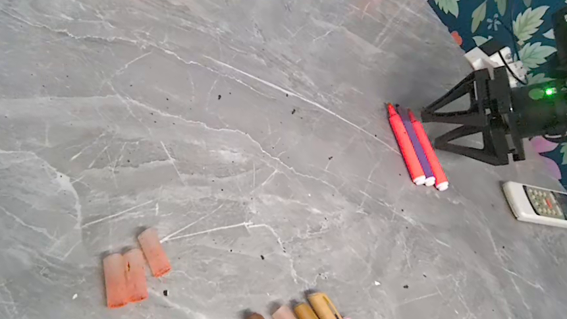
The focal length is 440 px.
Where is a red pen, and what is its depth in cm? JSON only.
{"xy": [394, 118], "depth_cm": 60.9}
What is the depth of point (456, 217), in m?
0.57
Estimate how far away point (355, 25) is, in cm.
73.0
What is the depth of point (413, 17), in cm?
82.9
